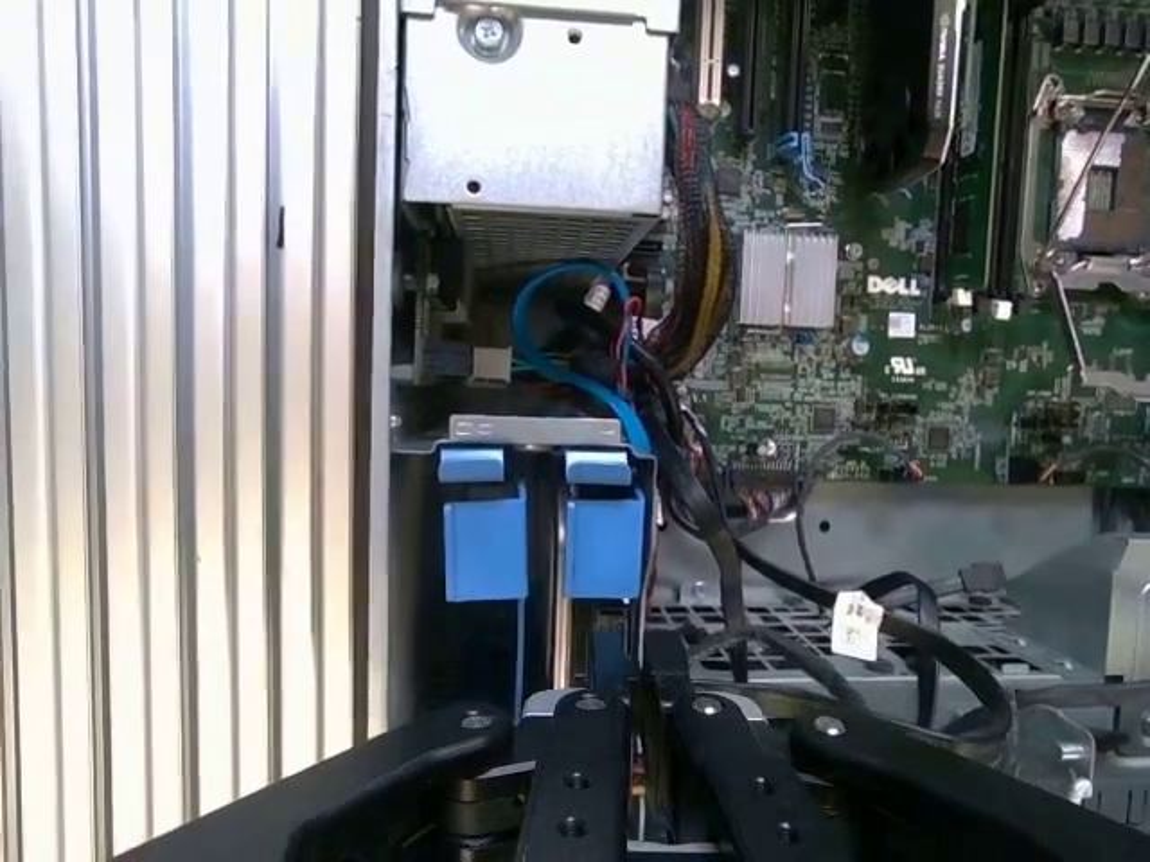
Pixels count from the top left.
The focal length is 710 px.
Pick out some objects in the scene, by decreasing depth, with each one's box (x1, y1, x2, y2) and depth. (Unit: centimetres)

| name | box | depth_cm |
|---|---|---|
| black cable | [1055, 445, 1150, 471] | 34.5 |
| green motherboard | [688, 0, 1150, 483] | 33.3 |
| black cable | [794, 431, 916, 584] | 33.0 |
| corrugated metal panel | [0, 0, 359, 862] | 31.8 |
| silver heatsink | [739, 226, 839, 329] | 31.7 |
| blue cable | [773, 131, 825, 190] | 30.3 |
| black cable | [861, 571, 940, 729] | 25.8 |
| black cable | [650, 104, 708, 368] | 25.4 |
| blue cable | [512, 262, 652, 454] | 24.5 |
| black cable | [943, 681, 1150, 734] | 23.1 |
| black cable | [737, 542, 1013, 743] | 23.0 |
| black cable | [649, 422, 862, 704] | 22.0 |
| blue plastic drive latch | [564, 451, 649, 600] | 18.6 |
| blue plastic drive latch | [438, 447, 528, 602] | 18.3 |
| silver metal power supply | [401, 0, 679, 268] | 16.8 |

